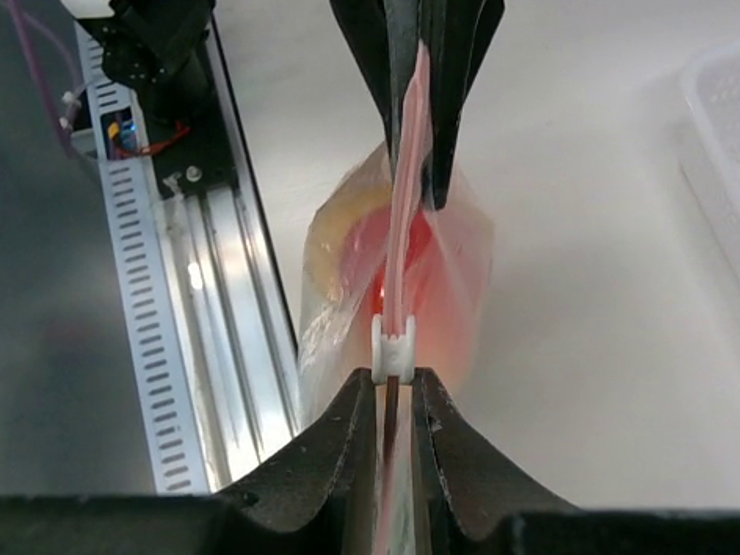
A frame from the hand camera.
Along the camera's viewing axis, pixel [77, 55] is sixty-two centimetres out.
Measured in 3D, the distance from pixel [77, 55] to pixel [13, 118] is nine centimetres.
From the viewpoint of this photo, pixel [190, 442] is forty-nine centimetres away.
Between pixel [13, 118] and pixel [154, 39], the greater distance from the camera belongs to pixel [13, 118].
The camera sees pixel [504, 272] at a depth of fifty-two centimetres.
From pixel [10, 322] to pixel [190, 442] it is nineteen centimetres.
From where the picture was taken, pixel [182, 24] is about forty-eight centimetres away.
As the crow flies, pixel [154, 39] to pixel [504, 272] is thirty-two centimetres.
